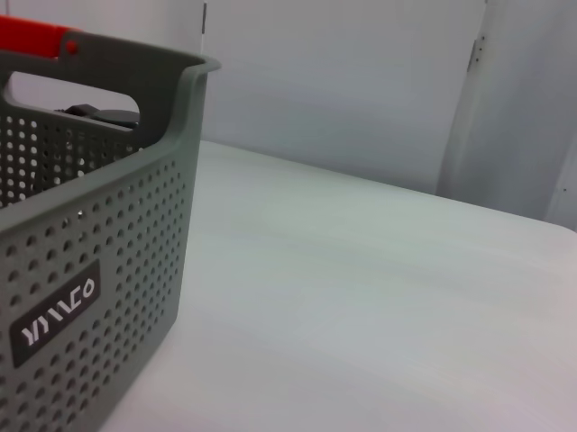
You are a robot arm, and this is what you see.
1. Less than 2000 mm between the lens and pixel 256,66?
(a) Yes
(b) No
(a)
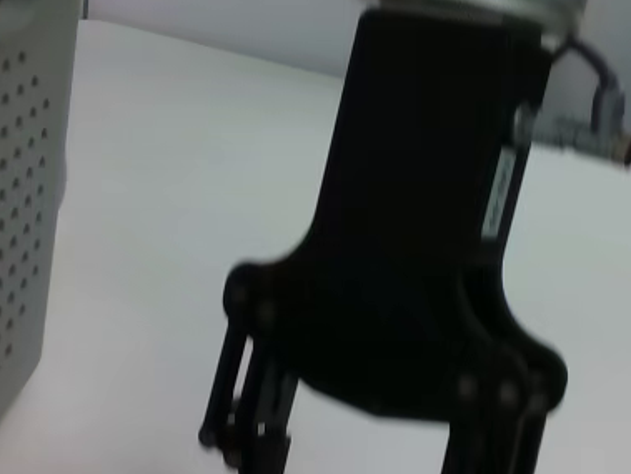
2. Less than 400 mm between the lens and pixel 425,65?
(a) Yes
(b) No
(a)
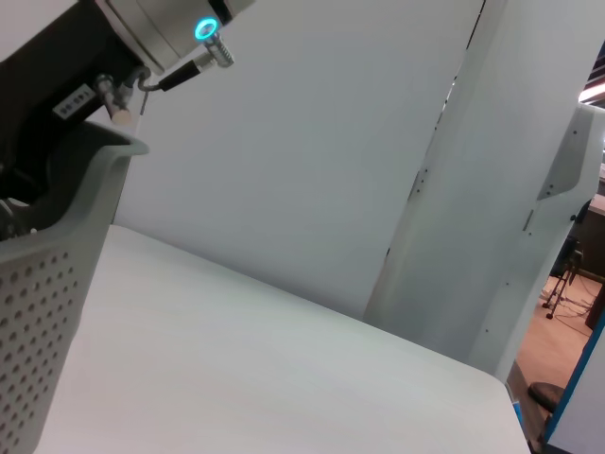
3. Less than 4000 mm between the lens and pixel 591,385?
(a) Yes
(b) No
(a)
